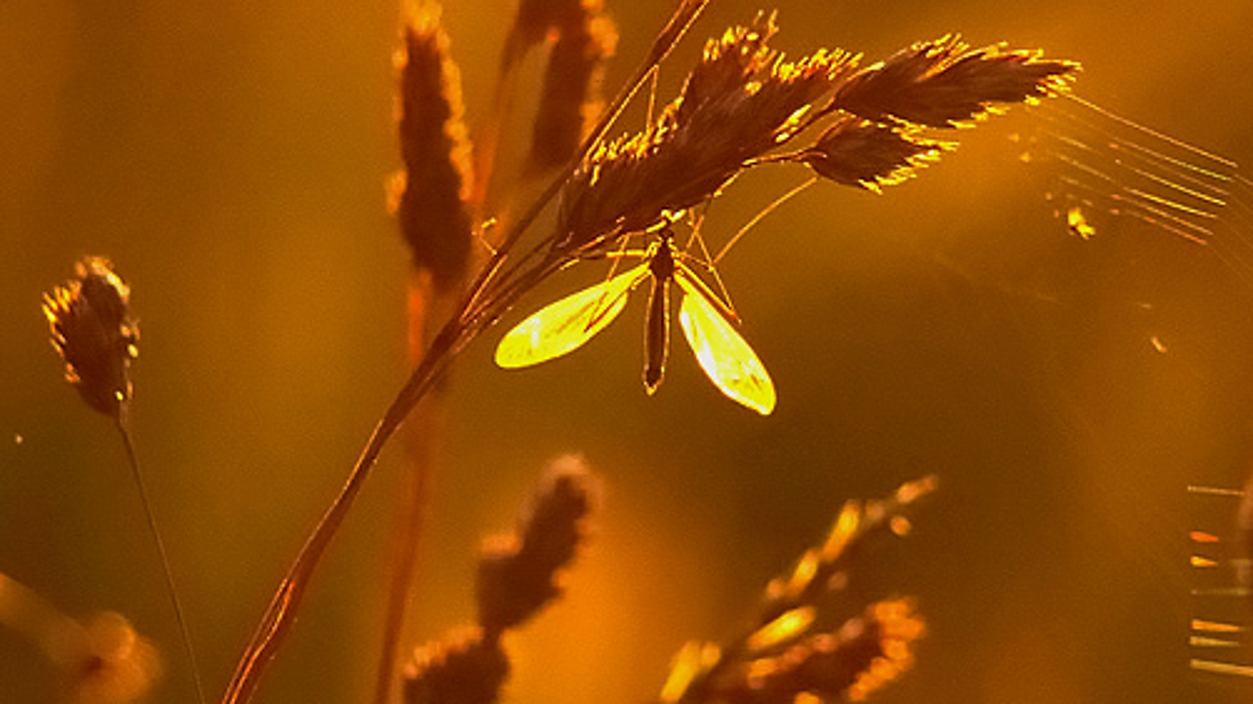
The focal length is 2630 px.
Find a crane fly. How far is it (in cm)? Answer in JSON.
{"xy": [657, 340], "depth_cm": 24.7}
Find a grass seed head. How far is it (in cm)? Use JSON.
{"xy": [433, 151], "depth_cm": 24.1}
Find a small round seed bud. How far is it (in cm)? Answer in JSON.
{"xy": [96, 335], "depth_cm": 21.4}
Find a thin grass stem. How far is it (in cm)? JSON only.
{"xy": [163, 565], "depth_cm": 22.2}
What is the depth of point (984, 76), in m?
0.20
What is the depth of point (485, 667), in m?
0.23
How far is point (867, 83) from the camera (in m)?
0.21
